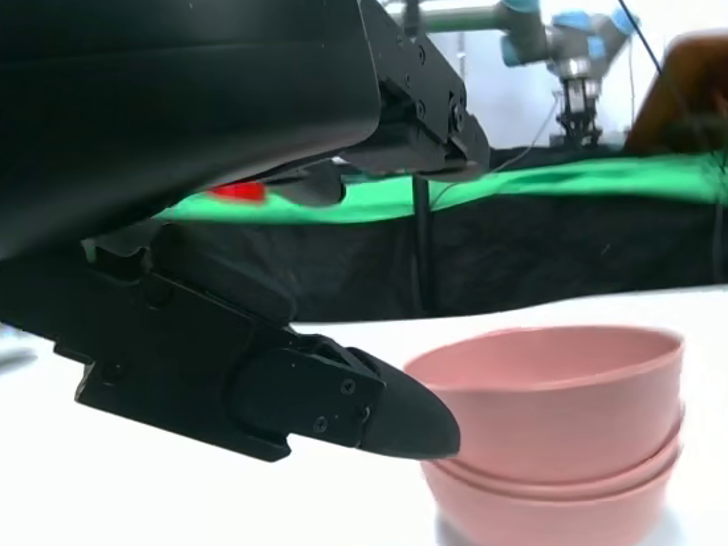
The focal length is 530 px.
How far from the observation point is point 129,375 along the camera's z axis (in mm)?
86

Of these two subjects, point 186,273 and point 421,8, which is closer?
point 186,273

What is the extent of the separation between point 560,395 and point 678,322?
396 millimetres

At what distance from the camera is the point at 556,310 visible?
569 mm

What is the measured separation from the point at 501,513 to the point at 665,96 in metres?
1.05

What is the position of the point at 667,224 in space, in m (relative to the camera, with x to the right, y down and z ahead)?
(0.462, -0.074, 0.773)

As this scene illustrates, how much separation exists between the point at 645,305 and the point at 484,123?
150.2 cm

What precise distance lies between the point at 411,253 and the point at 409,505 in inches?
22.78

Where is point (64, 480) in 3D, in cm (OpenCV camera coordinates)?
(-18.4, 12.8, 33.1)

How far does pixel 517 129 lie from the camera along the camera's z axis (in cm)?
190.0

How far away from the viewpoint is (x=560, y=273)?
81.0cm

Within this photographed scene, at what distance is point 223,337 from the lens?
0.10 meters

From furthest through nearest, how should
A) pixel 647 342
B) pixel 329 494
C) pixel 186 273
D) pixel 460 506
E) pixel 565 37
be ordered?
pixel 565 37 > pixel 329 494 > pixel 647 342 > pixel 460 506 > pixel 186 273

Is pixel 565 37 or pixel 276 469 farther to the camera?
pixel 565 37

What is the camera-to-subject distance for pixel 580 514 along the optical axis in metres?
0.18

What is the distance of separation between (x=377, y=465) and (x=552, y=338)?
0.13m

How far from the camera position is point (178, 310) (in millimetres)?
90

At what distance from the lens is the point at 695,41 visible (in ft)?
2.85

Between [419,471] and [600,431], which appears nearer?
[600,431]

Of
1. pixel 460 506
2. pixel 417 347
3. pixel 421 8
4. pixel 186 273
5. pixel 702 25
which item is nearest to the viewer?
pixel 186 273

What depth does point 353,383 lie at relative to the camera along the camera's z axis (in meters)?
0.11

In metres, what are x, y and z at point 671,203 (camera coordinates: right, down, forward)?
(0.465, -0.105, 0.766)

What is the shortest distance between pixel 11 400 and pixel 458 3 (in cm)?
109.3
